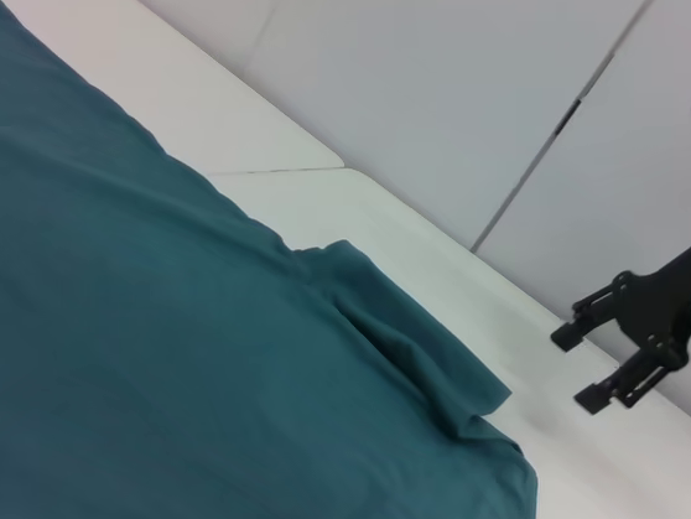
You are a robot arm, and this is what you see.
So how far away from us is point <632, 145> in this picture in cm? Format: JSON
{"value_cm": 76.0}
How far away from the viewer does point <308, 208> sit in cm? Format: JSON
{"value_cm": 71.6}
Quick one: depth of point <119, 154> in cm? Format: JSON
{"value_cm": 59.5}
Compute the depth of point <410, 214> in camera coordinates. (in cm) Format: JSON
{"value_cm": 86.5}
Looking at this photo, what's the depth of point <635, 214> in cm? Format: JSON
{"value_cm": 76.9}
